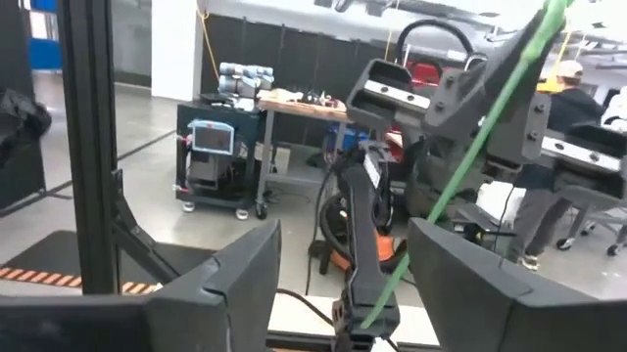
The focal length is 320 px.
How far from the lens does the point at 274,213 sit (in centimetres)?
275.4

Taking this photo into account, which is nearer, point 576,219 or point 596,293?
point 596,293

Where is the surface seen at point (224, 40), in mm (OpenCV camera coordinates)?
(-1090, -1651, 3779)

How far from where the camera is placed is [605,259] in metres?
2.99

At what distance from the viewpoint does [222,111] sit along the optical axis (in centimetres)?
230.4

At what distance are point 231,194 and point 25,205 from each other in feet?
4.75

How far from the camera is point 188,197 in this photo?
2542 mm

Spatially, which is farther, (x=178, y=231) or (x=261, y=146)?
(x=261, y=146)

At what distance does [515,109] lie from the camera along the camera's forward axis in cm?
17.7

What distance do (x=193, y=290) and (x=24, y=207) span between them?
3.00 metres

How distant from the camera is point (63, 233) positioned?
2026 millimetres

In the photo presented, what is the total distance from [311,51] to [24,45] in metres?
2.49

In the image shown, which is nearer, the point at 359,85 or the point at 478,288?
the point at 478,288

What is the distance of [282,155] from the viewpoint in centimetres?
309.4

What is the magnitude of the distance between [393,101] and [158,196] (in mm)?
2867

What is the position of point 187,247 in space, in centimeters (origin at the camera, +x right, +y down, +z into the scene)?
(-84.6, 46.7, 208.0)

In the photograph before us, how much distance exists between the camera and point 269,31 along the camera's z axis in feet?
11.94

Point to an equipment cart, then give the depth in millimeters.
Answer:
[220, 160], 2564 millimeters
